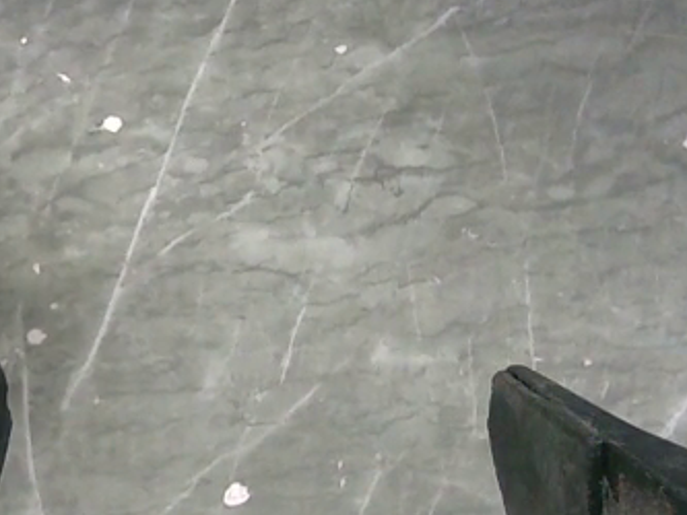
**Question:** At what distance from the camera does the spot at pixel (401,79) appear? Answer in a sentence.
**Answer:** Seen from the camera, the spot at pixel (401,79) lies at a depth of 12.6 inches.

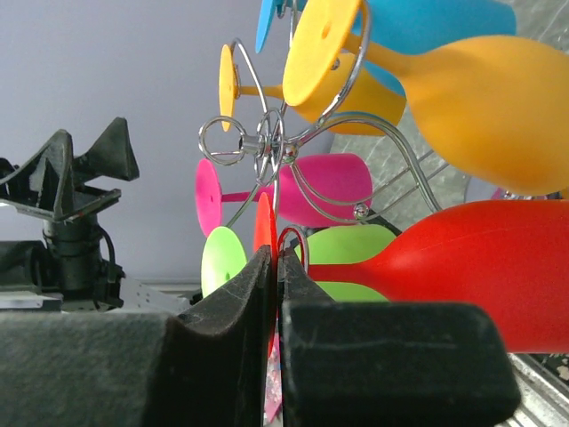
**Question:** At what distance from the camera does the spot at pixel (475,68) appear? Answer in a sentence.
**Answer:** Seen from the camera, the spot at pixel (475,68) lies at a depth of 6.7 inches.

